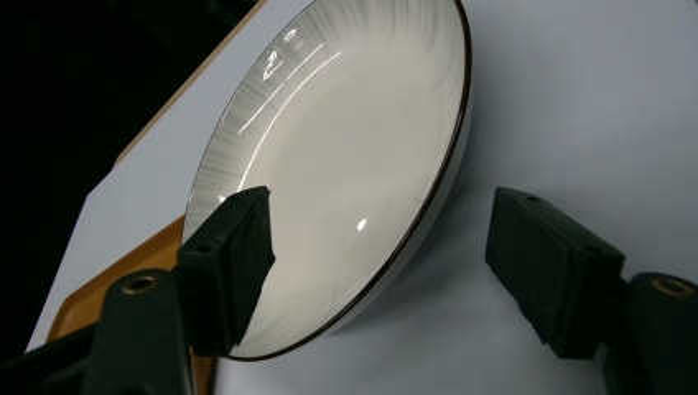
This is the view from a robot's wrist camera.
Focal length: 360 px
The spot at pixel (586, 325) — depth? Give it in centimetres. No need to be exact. 7
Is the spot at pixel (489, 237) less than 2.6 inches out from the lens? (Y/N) N.
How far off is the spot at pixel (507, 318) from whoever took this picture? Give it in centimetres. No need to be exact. 10
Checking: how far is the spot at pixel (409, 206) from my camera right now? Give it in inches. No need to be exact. 5
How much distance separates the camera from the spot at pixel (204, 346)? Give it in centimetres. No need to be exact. 7
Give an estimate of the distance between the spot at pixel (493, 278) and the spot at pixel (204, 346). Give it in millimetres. 82
